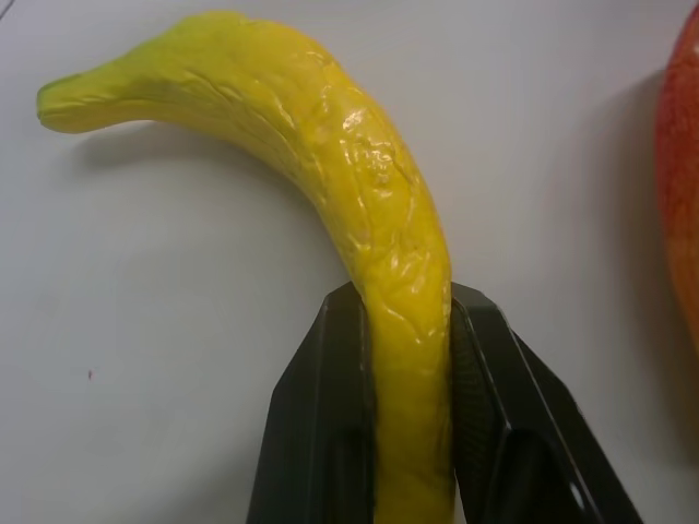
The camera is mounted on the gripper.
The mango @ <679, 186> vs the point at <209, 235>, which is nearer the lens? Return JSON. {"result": "mango @ <679, 186>"}
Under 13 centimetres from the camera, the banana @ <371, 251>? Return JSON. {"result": true}
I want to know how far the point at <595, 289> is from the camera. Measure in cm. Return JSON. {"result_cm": 10}
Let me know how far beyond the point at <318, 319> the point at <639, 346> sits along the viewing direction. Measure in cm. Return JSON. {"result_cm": 2}
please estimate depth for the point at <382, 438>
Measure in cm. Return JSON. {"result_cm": 7}
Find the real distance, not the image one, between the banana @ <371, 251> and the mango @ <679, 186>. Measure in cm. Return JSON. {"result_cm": 6}
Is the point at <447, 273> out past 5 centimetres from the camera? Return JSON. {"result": true}
